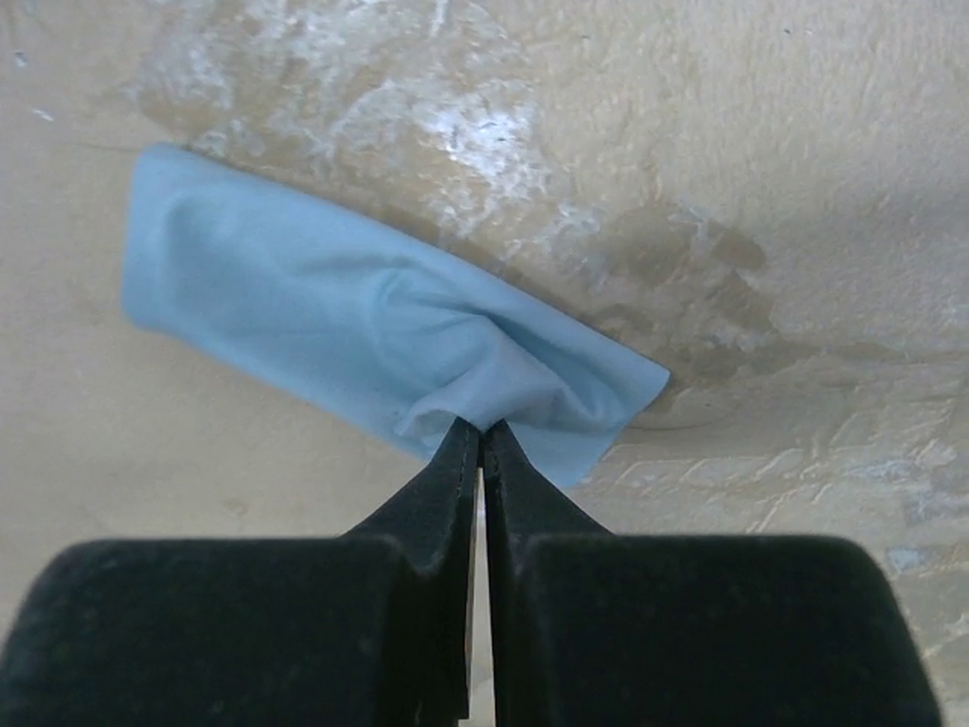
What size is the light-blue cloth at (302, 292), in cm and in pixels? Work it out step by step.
True span ~ 13.9 cm
Opposite edges: (131, 212), (613, 439)
Span in the image = sqrt((613 - 131)**2 + (439 - 212)**2) = 533 px
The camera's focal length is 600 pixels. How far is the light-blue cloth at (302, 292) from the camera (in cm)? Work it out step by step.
Depth = focal length * true span / span in the image = 600 * 13.9 / 533 = 15.6 cm
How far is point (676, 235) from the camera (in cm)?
13.0
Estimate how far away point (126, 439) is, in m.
0.200
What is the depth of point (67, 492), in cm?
21.9
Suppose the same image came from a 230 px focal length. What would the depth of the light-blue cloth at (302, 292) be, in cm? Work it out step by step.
Depth = focal length * true span / span in the image = 230 * 13.9 / 533 = 6.0 cm
